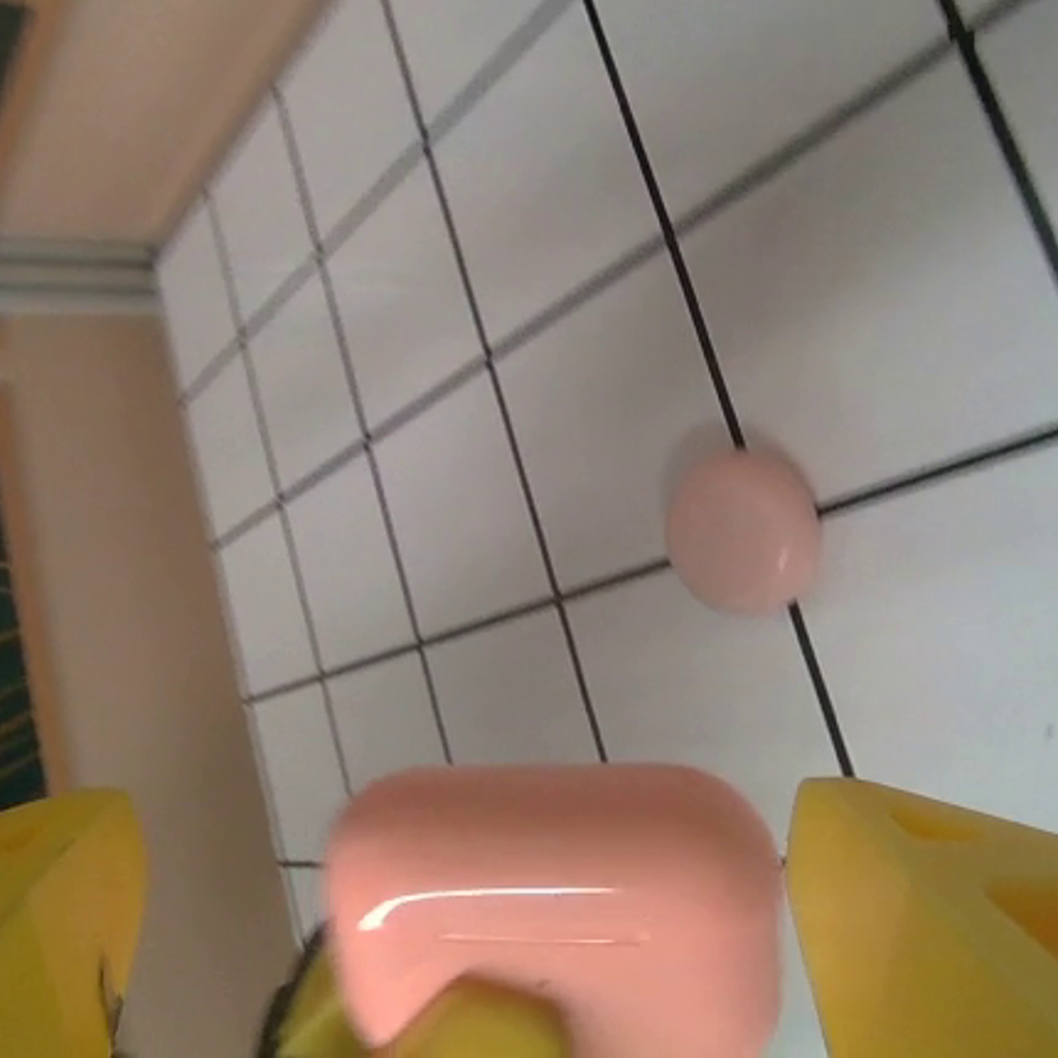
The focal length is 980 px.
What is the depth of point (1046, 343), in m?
0.23
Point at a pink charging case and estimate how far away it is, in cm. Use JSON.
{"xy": [616, 891], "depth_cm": 11.3}
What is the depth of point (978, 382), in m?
0.24
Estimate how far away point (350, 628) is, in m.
0.50
